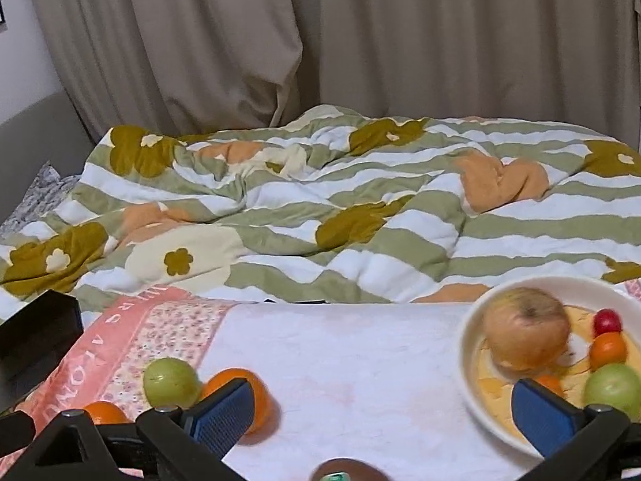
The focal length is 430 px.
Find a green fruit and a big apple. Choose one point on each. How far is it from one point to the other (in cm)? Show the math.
Green fruit: pixel (613, 388), depth ≈ 27.8 cm
Big apple: pixel (527, 328), depth ≈ 31.4 cm
Offset across the image ≈ 7.5 cm
Depth offset = 31.4 - 27.8 = 3.6 cm
Distance = sqrt(offset across the image^2 + depth offset^2) = sqrt(7.5^2 + 3.6^2) = 8.3 cm
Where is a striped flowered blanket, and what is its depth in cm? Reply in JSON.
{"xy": [374, 215], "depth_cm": 85.6}
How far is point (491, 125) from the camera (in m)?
1.20
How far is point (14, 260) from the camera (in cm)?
81.1
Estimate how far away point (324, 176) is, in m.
1.06
